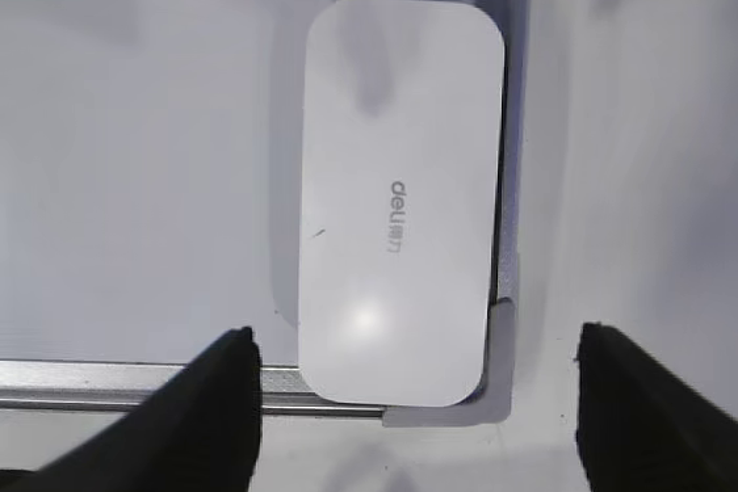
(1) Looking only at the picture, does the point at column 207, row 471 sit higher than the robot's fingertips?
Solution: no
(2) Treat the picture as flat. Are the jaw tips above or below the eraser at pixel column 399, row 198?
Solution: below
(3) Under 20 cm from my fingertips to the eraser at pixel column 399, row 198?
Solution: yes
